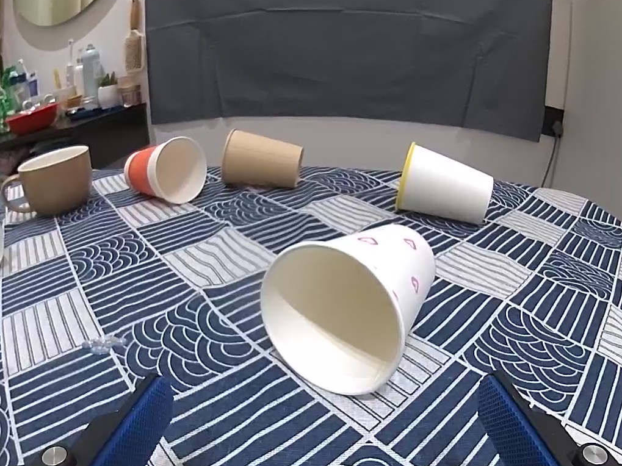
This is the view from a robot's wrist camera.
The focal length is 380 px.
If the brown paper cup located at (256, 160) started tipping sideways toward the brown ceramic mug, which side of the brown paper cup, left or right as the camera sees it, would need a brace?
Left.
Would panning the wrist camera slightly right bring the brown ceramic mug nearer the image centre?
No.
